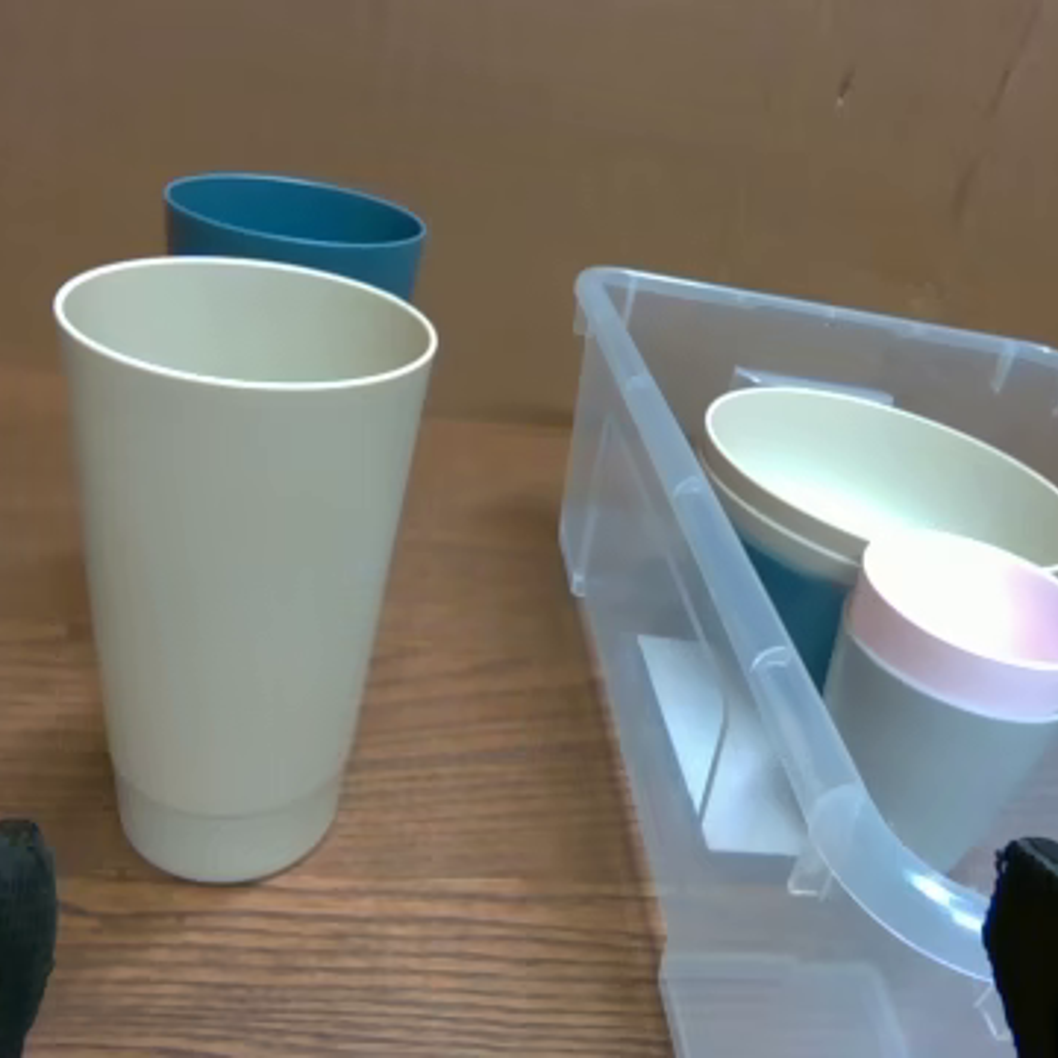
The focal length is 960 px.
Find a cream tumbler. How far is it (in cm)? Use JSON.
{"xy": [183, 439], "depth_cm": 20.2}
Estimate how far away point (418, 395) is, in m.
0.231
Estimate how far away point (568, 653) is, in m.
0.421
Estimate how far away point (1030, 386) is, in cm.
50.1
